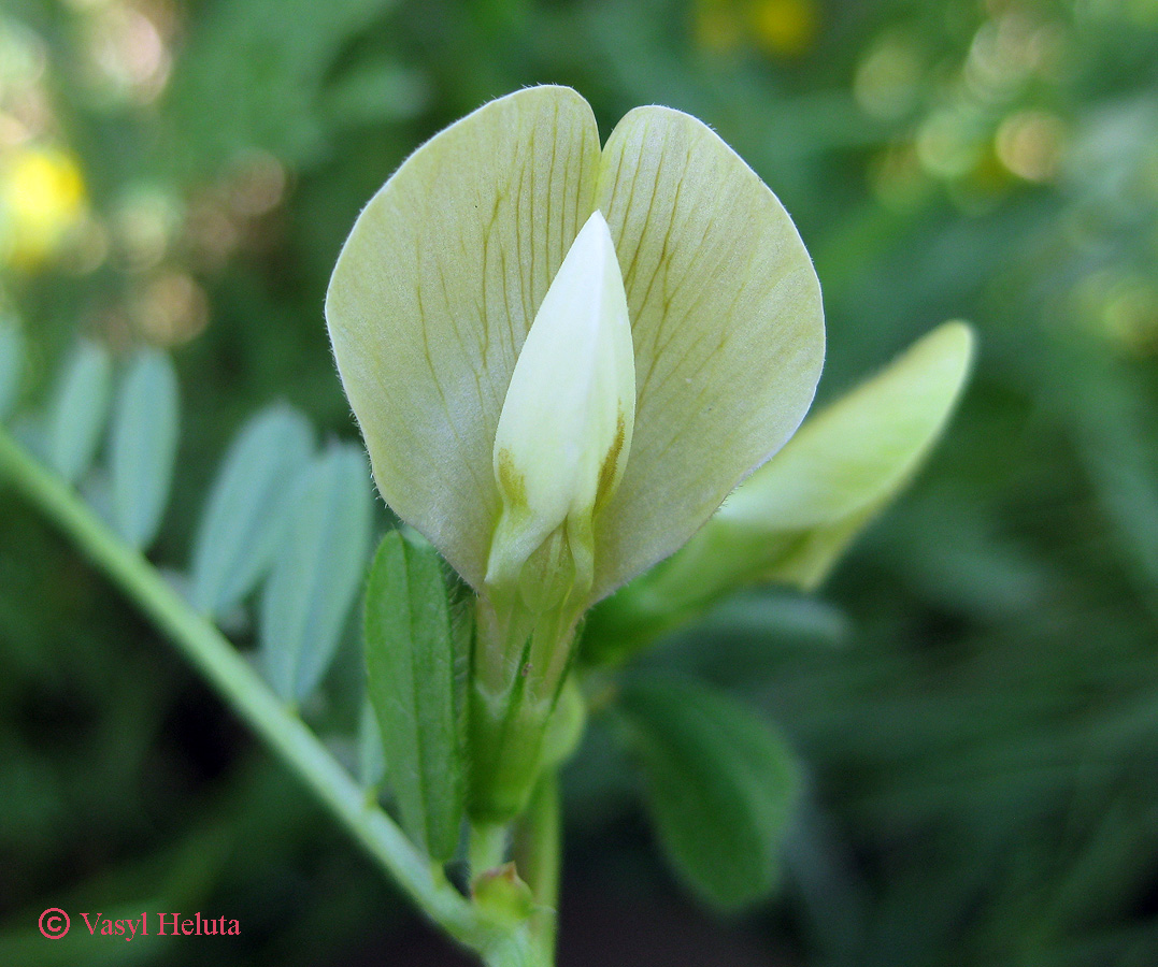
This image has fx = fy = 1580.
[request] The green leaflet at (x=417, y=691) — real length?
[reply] 0.5 inches
